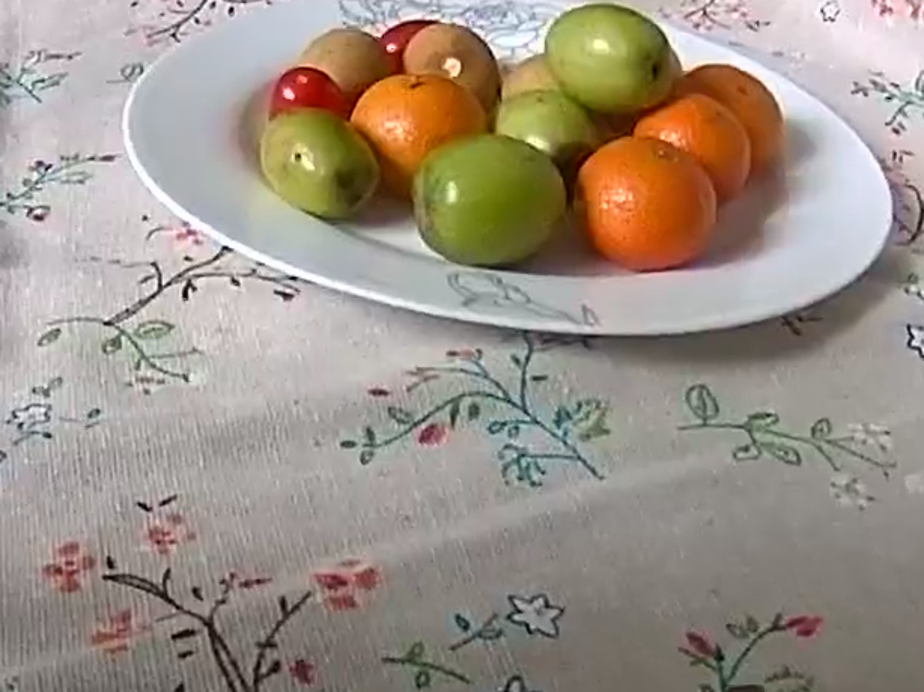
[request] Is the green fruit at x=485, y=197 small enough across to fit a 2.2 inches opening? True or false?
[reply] true
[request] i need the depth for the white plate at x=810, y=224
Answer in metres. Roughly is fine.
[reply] about 0.25 metres
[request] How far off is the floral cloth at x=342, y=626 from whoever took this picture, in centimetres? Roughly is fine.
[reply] about 17 centimetres
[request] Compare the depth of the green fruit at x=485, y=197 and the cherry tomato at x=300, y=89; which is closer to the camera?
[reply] the green fruit
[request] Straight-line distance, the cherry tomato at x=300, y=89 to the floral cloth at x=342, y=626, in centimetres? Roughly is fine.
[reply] about 15 centimetres
